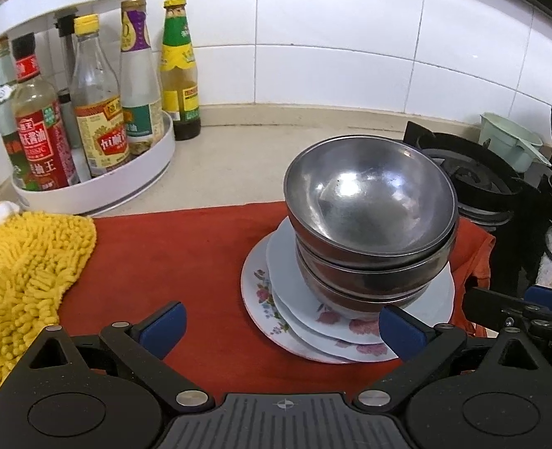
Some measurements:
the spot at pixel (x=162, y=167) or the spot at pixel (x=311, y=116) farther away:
the spot at pixel (x=311, y=116)
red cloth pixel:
(x=170, y=261)
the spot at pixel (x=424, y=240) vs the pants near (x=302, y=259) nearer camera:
not visible
